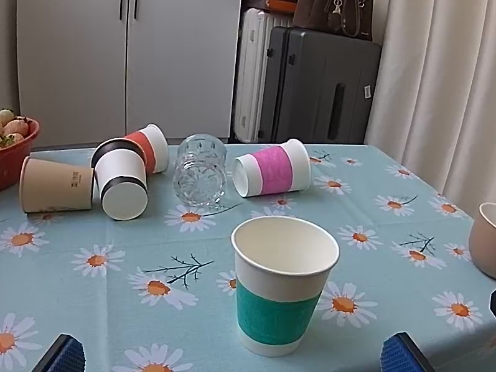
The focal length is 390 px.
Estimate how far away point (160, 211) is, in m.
0.468
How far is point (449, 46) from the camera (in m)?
0.984
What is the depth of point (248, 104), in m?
1.670
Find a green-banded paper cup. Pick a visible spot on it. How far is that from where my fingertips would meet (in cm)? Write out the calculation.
Where the fingertips would meet: pixel (235, 333), depth ~ 13.1 cm
Green-banded paper cup: pixel (283, 256), depth ~ 29.6 cm
Forward = object depth - fingertip depth = 29.6 - 13.1 = 16.5 cm
Right of the fingertips ~ 3.7 cm
Down from the fingertips ~ -1.7 cm
Total distance = sqrt(forward**2 + right**2 + down**2) = sqrt(16.5**2 + 3.7**2 + (-1.7)**2) = 17.0 cm
